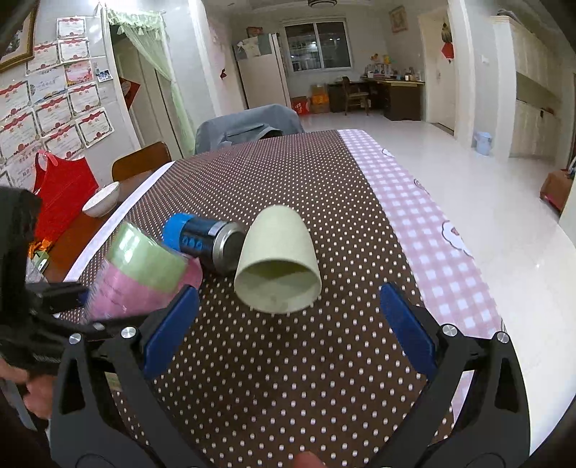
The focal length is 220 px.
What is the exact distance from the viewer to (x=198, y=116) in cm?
206.2

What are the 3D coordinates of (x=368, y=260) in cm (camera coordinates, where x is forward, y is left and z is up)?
(24.7, -9.3, -4.4)

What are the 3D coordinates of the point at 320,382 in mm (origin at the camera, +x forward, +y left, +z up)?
(150, -26, -134)

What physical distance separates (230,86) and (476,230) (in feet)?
10.310

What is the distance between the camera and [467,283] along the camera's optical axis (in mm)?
185

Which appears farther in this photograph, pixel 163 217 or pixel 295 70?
pixel 295 70

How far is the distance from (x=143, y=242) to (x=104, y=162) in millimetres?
1435

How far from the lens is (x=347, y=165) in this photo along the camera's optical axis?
1.453 ft

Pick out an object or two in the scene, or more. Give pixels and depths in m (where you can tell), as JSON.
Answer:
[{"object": "bright blue cap", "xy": [175, 230], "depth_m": 0.264}, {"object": "pale green cup", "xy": [279, 248], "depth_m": 0.184}, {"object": "worktop", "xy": [288, 360], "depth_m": 0.173}, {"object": "pink-and-white checked cloth", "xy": [432, 230], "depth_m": 0.261}, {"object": "white bowl", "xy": [102, 199]}]

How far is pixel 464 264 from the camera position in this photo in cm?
20.6

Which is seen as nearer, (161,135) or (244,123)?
(244,123)

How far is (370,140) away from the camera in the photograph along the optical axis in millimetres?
564

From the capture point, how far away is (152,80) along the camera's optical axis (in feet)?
5.434

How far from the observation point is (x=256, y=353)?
7.16 inches

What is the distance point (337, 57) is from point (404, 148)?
3.109 metres

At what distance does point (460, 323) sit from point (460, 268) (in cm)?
7.5

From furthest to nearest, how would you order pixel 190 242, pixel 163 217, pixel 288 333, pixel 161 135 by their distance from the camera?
1. pixel 161 135
2. pixel 163 217
3. pixel 190 242
4. pixel 288 333

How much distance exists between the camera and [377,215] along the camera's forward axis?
0.304 m
